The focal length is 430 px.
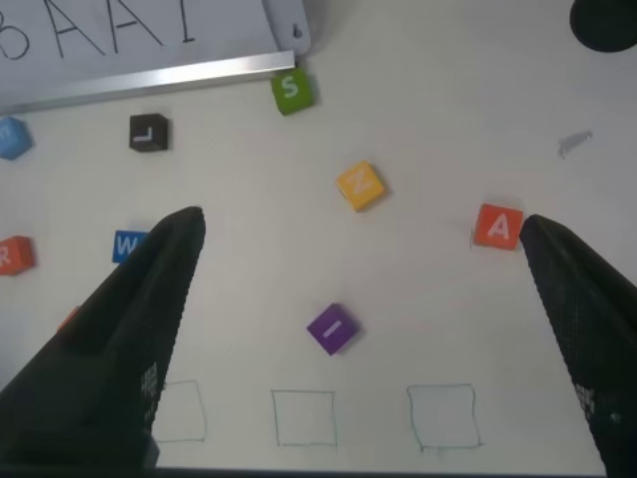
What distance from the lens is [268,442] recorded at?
35.2cm

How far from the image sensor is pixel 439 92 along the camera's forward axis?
0.351m

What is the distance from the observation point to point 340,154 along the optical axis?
1.192 feet

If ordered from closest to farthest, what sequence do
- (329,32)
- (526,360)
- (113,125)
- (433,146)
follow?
(526,360) → (433,146) → (329,32) → (113,125)

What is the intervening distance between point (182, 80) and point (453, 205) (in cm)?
25.6

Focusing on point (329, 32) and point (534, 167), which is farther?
point (329, 32)

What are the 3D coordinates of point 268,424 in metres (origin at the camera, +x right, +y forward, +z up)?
(-0.041, 0.354, -0.153)

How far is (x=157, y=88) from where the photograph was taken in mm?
392

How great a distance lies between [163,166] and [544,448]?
1.275ft

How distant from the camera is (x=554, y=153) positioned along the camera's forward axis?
1.078 ft

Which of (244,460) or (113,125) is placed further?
(113,125)

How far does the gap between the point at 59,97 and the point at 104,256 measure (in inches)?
6.09

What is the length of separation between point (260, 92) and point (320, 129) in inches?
2.58

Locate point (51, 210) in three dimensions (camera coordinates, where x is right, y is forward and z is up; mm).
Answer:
(-257, 418, 27)

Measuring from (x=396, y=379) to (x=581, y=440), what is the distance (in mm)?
140

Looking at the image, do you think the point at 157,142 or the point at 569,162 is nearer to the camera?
the point at 569,162

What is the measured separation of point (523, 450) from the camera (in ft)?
1.026

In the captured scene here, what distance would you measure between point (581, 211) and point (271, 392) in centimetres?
28.3

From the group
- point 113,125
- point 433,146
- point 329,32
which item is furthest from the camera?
point 113,125

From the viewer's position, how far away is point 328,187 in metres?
0.363

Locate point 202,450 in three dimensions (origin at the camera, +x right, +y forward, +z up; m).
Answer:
(-0.098, 0.364, -0.179)

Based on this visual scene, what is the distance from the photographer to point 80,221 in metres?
0.410

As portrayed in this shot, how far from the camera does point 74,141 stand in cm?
41.9
